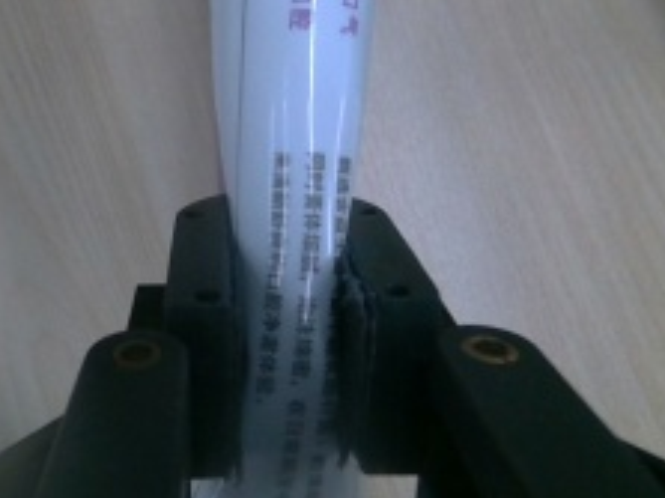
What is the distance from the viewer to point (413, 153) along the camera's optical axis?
157 mm

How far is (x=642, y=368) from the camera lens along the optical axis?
0.543 ft

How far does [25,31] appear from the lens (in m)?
0.144

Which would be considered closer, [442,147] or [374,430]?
[374,430]

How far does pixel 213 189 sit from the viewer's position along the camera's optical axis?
151 millimetres

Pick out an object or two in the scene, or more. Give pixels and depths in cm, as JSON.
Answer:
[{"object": "tube", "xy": [302, 46], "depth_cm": 7.3}]

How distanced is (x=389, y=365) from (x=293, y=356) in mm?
13

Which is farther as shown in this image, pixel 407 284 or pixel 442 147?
pixel 442 147

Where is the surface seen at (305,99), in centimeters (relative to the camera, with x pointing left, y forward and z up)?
(0.3, 7.5, 1.7)

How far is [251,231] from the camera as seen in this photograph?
8.1 centimetres

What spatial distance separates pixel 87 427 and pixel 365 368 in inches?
1.31

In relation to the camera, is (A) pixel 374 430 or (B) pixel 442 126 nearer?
(A) pixel 374 430

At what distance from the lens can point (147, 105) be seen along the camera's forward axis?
14.9cm

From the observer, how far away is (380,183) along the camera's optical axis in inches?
6.16

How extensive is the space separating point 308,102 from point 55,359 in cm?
10.4

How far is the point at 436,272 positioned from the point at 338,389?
0.252ft

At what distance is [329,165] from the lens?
79mm

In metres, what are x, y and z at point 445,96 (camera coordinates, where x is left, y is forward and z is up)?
(-0.026, 0.158, 0.036)
